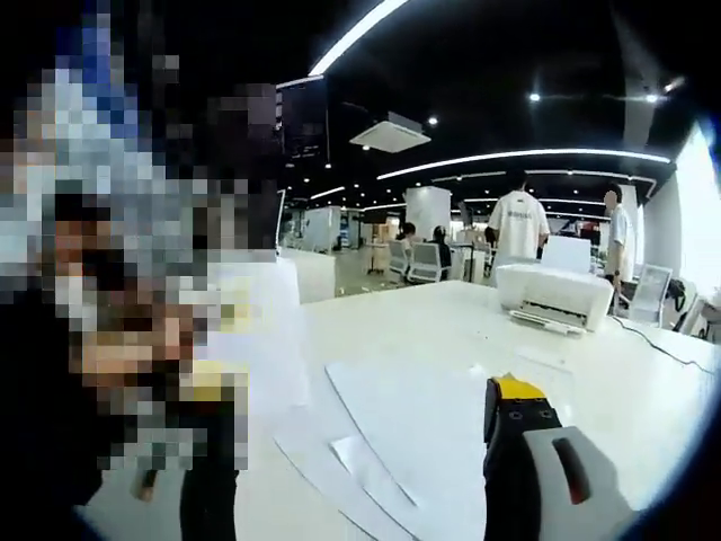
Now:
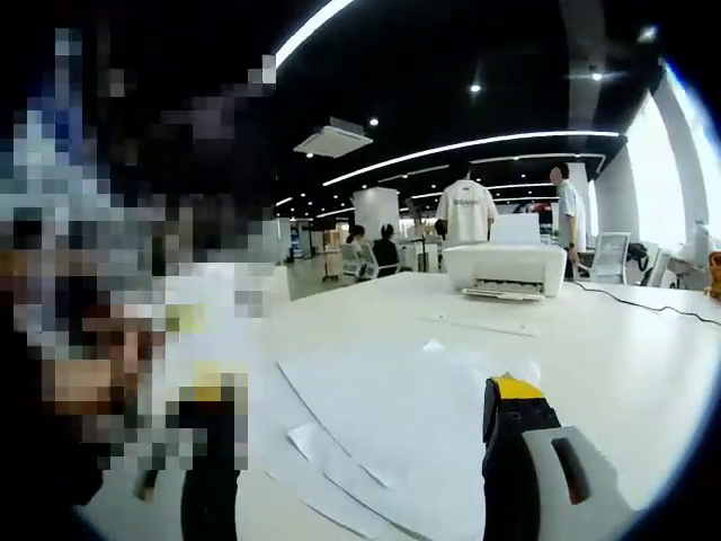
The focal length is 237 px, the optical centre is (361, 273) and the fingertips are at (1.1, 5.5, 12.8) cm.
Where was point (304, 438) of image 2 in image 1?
[347, 450]
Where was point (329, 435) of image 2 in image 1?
[371, 450]
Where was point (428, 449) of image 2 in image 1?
[459, 474]
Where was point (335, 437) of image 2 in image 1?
[376, 453]
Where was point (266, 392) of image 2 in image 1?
[311, 397]
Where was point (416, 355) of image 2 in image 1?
[460, 377]
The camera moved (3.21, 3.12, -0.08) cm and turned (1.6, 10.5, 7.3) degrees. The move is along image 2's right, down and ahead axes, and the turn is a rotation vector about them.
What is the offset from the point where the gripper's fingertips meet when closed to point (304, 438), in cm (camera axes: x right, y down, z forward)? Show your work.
Match in image 1: (347, 450)
Lens distortion: too large to triangulate
Estimated depth ≈ 19.7 cm
Right of the camera ≈ -5.9 cm
Down from the camera ≈ 17.1 cm
From the fingertips = (right, down, depth) - fingertips = (-5.9, 17.1, 19.7) - (1.1, 5.5, 12.8) = (-7.0, 11.6, 6.9) cm
Between the fingers? no
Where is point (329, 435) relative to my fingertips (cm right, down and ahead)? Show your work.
Match in image 1: (371, 450)
Lens distortion: too large to triangulate
Estimated depth ≈ 20.3 cm
Right of the camera ≈ -3.3 cm
Down from the camera ≈ 16.8 cm
From the fingertips = (right, down, depth) - fingertips = (-3.3, 16.8, 20.3) - (1.1, 5.5, 12.8) = (-4.4, 11.3, 7.5) cm
Between the fingers? no
